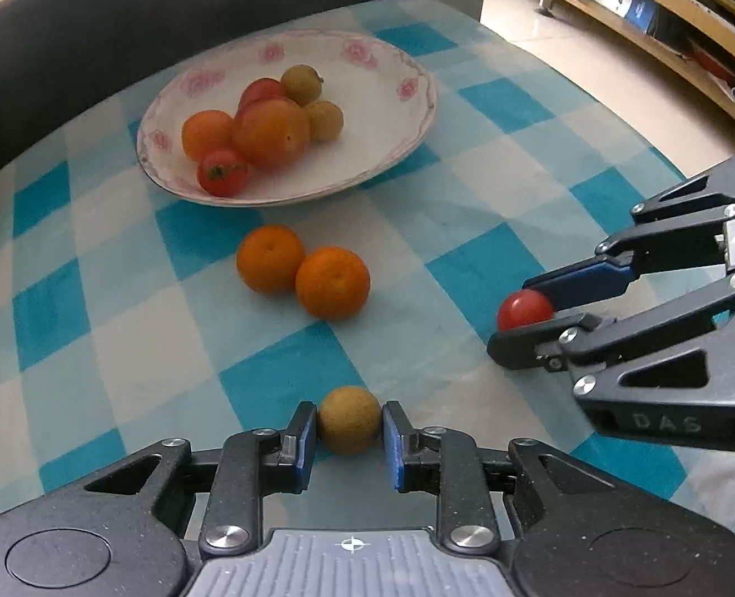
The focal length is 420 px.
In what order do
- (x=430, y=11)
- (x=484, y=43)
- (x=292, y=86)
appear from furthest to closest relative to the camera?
(x=430, y=11) → (x=484, y=43) → (x=292, y=86)

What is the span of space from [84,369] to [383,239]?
17.0 cm

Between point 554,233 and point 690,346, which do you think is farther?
point 554,233

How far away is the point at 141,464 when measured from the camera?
0.268 feet

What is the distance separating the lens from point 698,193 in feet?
0.406

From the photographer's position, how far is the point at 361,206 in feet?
0.739

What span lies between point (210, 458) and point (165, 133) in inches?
8.60

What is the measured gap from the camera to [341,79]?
0.881 feet

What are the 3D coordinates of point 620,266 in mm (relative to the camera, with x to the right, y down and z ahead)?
(102, -14, 145)

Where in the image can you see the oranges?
(332,283)

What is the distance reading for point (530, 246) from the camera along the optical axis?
0.214 metres

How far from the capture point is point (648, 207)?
15.0 cm

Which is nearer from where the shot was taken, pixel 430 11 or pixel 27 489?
pixel 27 489

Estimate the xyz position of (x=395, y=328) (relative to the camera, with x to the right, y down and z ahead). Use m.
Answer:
(0.013, 0.014, 0.191)

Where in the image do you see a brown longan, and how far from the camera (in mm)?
(349, 427), 142 mm

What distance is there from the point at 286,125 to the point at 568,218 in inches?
6.62

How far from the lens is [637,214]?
15.6 centimetres

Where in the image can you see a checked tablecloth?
(142, 332)

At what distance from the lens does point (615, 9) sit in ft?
2.836

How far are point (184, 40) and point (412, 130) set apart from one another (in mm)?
228
